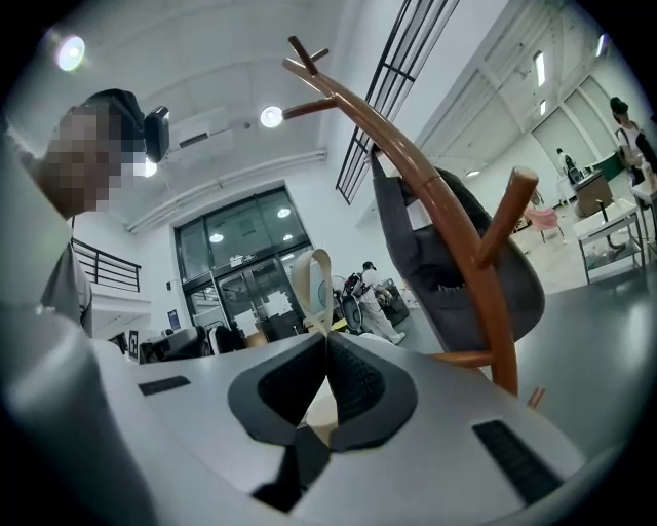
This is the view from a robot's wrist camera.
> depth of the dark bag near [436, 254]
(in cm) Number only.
16.2
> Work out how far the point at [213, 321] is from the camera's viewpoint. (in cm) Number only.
302.6
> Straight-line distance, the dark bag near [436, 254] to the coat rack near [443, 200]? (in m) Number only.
0.066
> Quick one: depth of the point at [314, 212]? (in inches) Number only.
154.7
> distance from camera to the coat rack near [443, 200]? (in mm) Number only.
122
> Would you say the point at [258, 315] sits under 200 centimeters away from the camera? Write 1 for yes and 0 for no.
0
